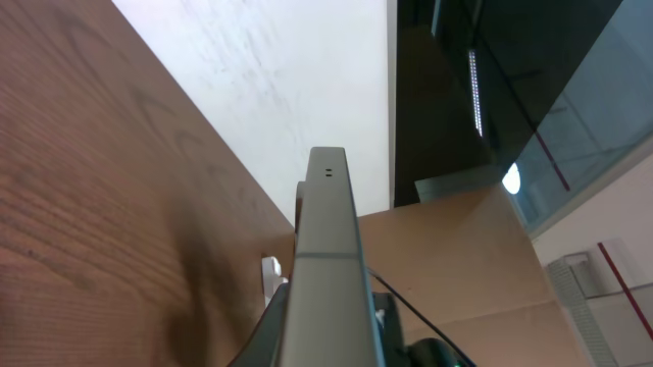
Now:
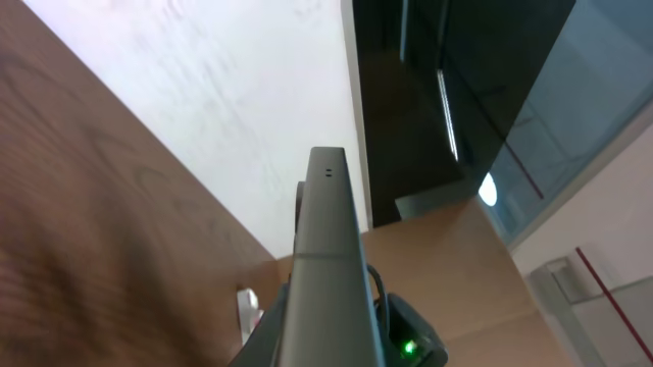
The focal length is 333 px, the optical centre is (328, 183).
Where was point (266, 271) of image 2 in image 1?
[287, 242]
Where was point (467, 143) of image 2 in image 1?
[494, 127]
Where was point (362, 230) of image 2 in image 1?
[383, 209]
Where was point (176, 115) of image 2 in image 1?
[214, 83]
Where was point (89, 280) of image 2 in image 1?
[138, 233]
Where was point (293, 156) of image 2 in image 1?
[323, 130]
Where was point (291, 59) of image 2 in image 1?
[331, 32]
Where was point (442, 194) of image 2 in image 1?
[466, 178]
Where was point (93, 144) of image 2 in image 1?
[141, 106]
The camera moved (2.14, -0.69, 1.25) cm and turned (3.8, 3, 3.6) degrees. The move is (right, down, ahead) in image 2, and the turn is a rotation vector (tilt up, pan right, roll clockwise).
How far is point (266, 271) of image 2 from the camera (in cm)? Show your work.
Match in image 1: (287, 242)
Lens distortion: small
Without the rotation = (287, 242) rotated by (-3.8, -3, -3.6) degrees = (273, 269)
Shift in x = 273 - 266 = 7 px, too small to triangulate
Depth ~ 105.6 cm
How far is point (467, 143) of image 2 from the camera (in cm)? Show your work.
Match in image 1: (494, 127)
Lens distortion: small
Without the rotation = (494, 127) rotated by (-3.8, -3, -3.6) degrees = (468, 141)
Shift in y = 141 - 143 = -2 px, too small to triangulate
Depth ~ 90.8 cm
